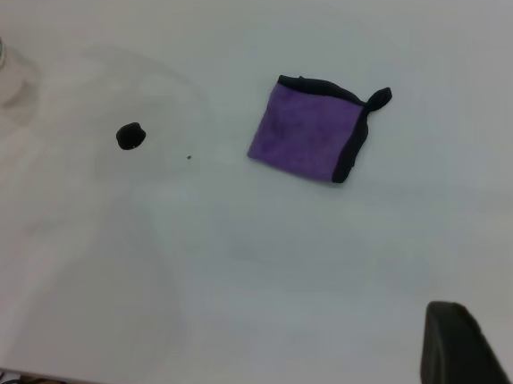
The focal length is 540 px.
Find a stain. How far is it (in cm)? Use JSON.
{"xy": [131, 136], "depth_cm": 61.0}
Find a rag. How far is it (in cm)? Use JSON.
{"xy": [304, 137], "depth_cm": 58.9}
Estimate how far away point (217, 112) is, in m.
0.62
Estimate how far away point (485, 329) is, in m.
0.47
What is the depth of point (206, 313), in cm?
49.8
